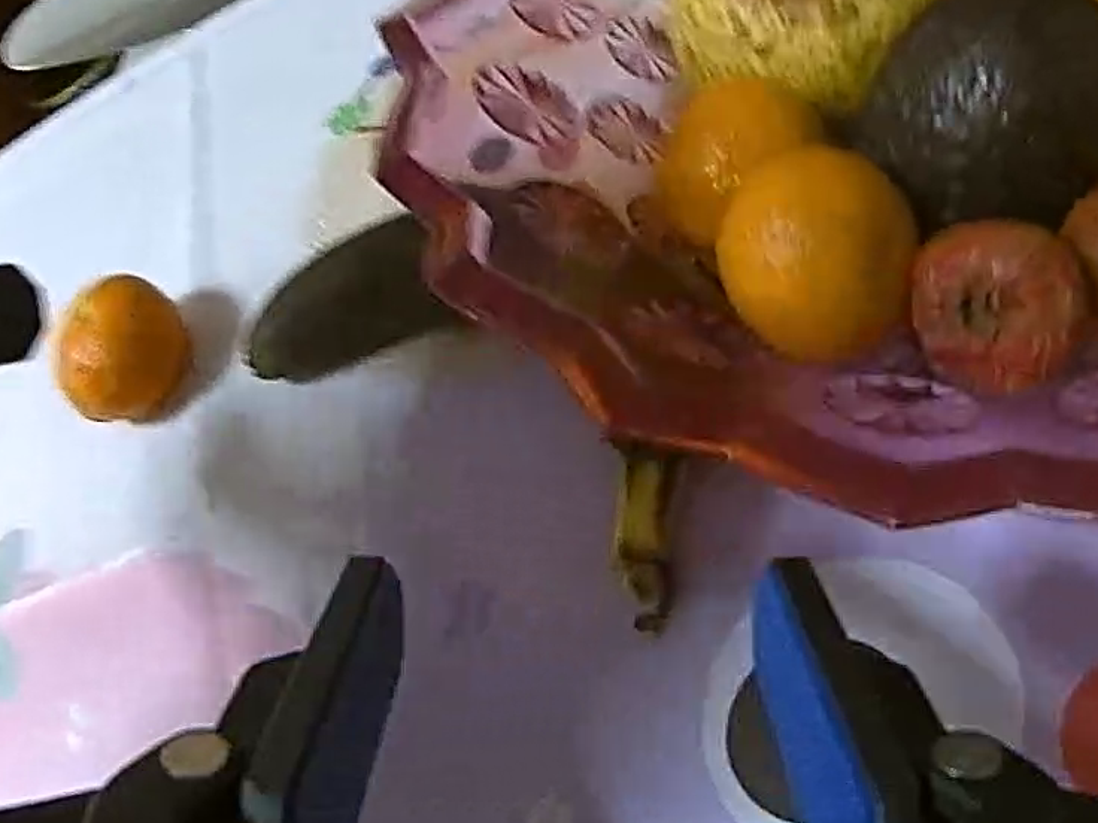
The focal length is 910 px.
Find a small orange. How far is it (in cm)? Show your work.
Pixel: (816, 240)
Endpoints: (758, 169), (881, 336)
Span in the image = √((881 - 758)² + (336 - 169)²) = 207 px
Actual span ≈ 3.7 cm
Distance from the camera = focal length · actual span / span in the image = 910 · 3.7 / 207 = 16.3 cm
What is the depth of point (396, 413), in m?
0.240
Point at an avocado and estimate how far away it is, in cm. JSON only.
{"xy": [1000, 106], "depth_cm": 15.7}
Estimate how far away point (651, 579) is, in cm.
19.1
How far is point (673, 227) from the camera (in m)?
0.203
